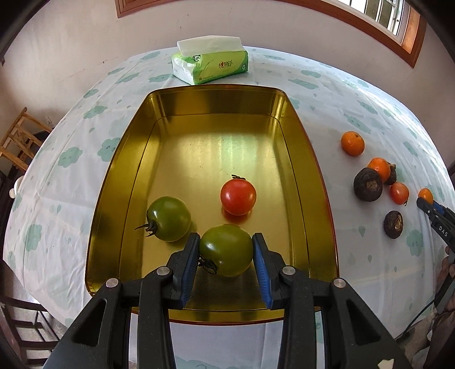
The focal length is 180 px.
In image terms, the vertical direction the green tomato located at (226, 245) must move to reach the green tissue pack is up.
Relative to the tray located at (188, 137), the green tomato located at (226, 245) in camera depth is closer.
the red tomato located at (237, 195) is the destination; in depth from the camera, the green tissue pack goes closer
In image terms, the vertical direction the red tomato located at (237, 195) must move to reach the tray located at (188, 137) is up.
